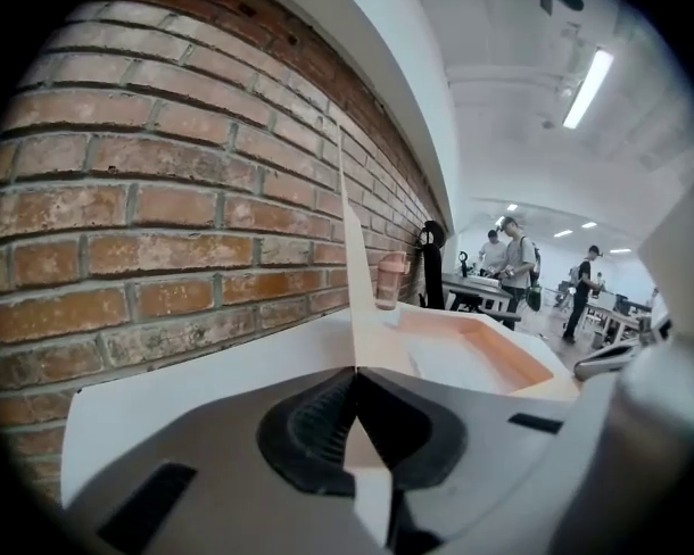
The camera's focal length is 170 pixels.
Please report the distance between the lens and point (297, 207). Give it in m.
0.31 m

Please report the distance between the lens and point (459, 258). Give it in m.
2.63 m

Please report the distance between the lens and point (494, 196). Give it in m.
2.11 m

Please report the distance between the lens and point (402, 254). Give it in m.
0.50 m

